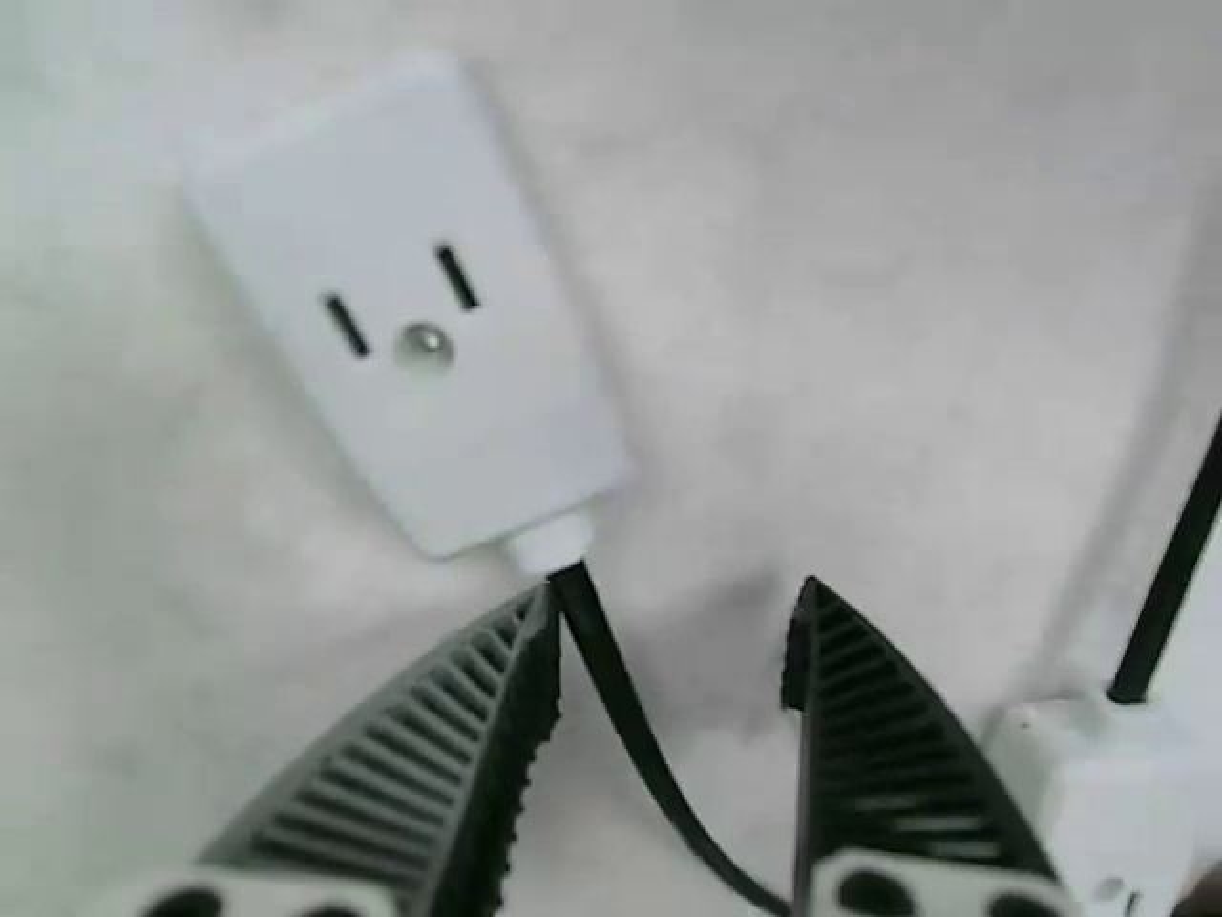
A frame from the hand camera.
Input: Is the outlet socket more than 2 inches in width?
Output: no
Input: How long would the outlet socket be if I held it up to a ruler, in inches?
Output: 2.2
